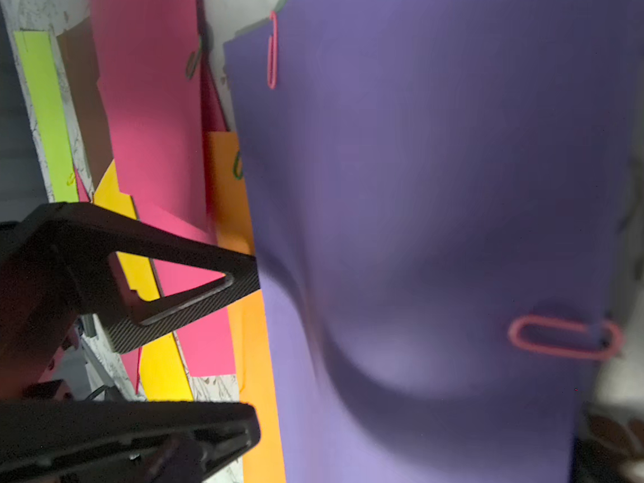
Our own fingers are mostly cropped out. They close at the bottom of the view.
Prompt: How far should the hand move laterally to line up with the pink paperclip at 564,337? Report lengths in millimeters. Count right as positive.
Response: +41

